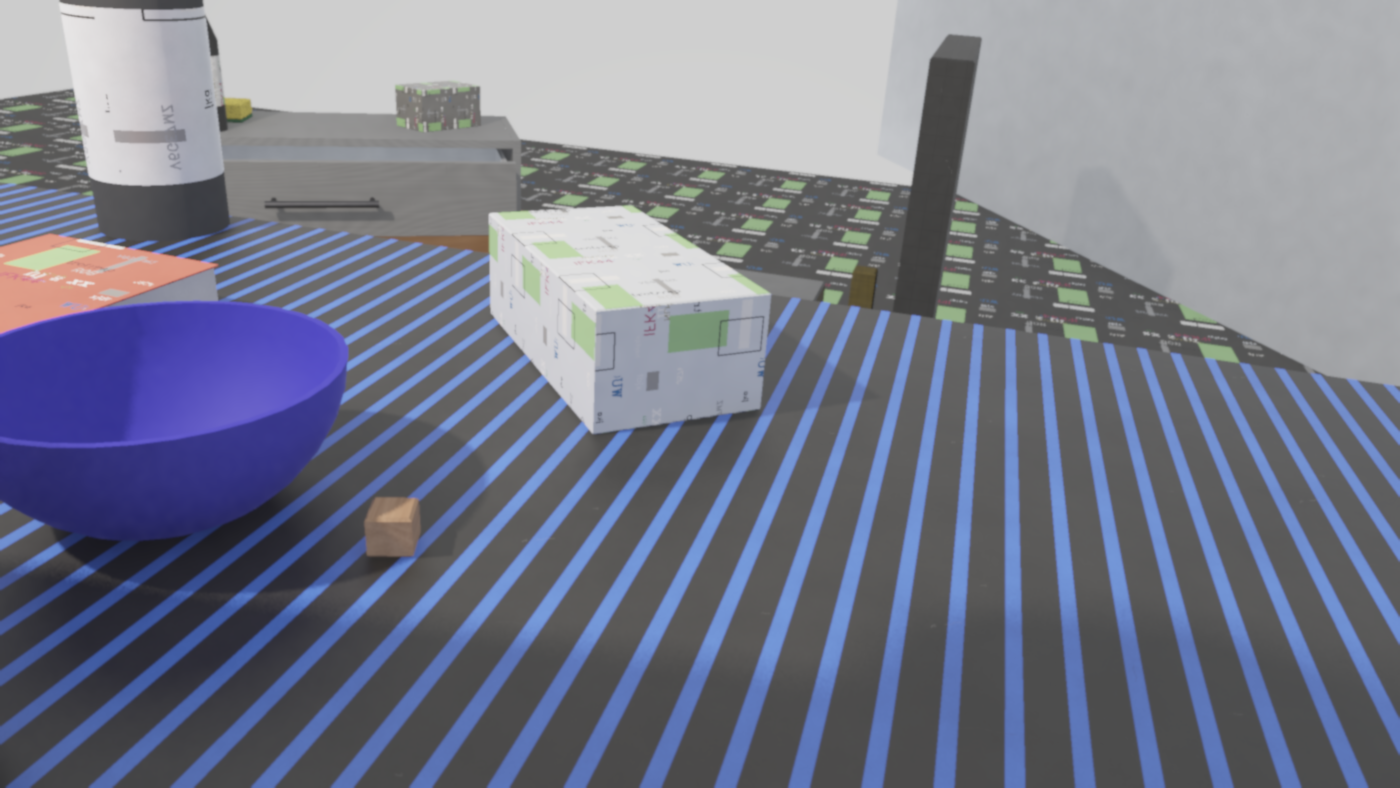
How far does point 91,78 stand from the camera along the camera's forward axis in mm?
693

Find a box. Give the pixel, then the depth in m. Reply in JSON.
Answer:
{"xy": [627, 316], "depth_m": 0.485}

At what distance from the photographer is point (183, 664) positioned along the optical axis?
33.3 centimetres

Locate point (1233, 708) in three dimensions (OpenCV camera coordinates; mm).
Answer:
(178, 105, 347)

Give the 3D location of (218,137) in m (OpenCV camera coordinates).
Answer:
(-0.351, -0.187, 0.759)

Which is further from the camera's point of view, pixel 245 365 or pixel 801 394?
pixel 801 394

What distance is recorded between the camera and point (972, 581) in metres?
0.41

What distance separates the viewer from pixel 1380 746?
334mm

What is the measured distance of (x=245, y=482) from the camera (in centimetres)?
37.4

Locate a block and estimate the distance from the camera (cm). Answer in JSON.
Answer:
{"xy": [392, 527], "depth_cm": 39.0}

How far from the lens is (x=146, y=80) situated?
27.41 inches

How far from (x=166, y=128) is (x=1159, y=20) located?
351.9cm

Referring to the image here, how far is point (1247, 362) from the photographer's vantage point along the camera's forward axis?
2976mm

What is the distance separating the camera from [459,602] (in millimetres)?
373

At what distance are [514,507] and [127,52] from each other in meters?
0.48

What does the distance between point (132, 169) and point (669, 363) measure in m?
0.45

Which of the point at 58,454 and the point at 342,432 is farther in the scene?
the point at 342,432

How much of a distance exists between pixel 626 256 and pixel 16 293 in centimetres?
32.1

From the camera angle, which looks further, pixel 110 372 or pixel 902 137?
pixel 902 137
